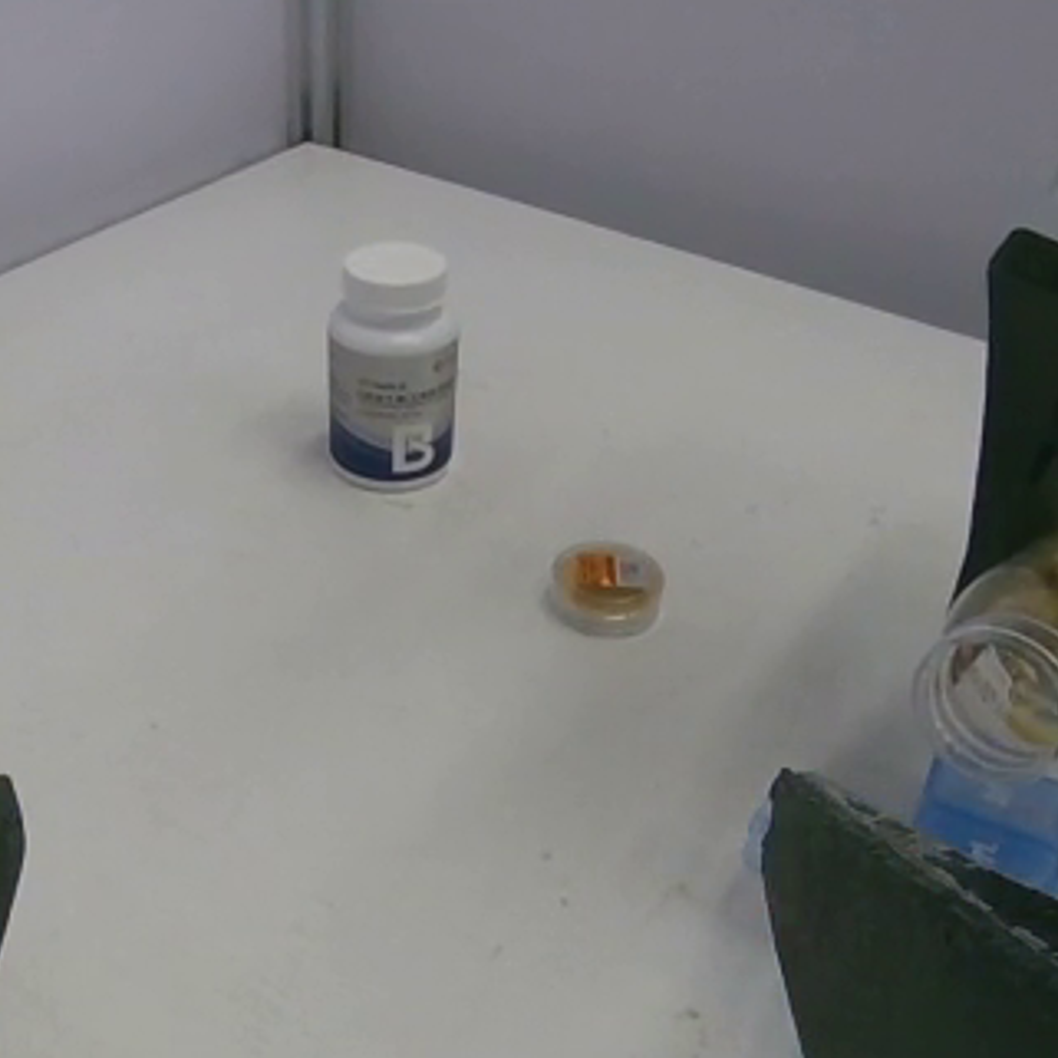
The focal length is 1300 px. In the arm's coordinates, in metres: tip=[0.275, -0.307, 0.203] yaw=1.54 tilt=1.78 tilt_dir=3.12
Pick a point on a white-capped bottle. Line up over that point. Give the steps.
White-capped bottle: pixel (393, 364)
Going straight down, the gripper lands: below the picture
Offset right in the picture ≈ 0.001 m
Offset up in the picture ≈ 0.339 m
Picture right, in the arm's axes = (cos(yaw), sin(yaw)) = (cos(1.54), sin(1.54)) = (0.031, 1.000)
Picture up, in the arm's axes = (-sin(yaw), cos(yaw)) = (-1.000, 0.031)
Move = offset right * picture right + offset up * picture up = 0.001 * (0.031, 1.000) + 0.339 * (-1.000, 0.031) = (-0.339, 0.012) m
New position = tip + move = (0.275, -0.307) + (-0.339, 0.012) = (-0.064, -0.295) m
Length of the move = sqrt((-0.339)^2 + 0.012^2) = 0.339 m
Lined up before moving (within 0.02 m)? 0.339 >= 0.02, so no
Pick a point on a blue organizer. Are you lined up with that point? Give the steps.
Blue organizer: pixel (1000, 825)
Going straight down, the gripper lands: below the picture
Offset right in the picture ≈ 0.173 m
Offset up in the picture ≈ 0.150 m
Picture right, in the arm's axes = (cos(yaw), sin(yaw)) = (cos(1.54), sin(1.54)) = (0.031, 1.000)
Picture up, in the arm's axes = (-sin(yaw), cos(yaw)) = (-1.000, 0.031)
Move = offset right * picture right + offset up * picture up = 0.173 * (0.031, 1.000) + 0.150 * (-1.000, 0.031) = (-0.145, 0.178) m
New position = tip + move = (0.275, -0.307) + (-0.145, 0.178) = (0.130, -0.129) m
Length of the move = sqrt((-0.145)^2 + 0.178^2) = 0.230 m
Lined up (within 0.02 m)? 0.230 >= 0.02, so no
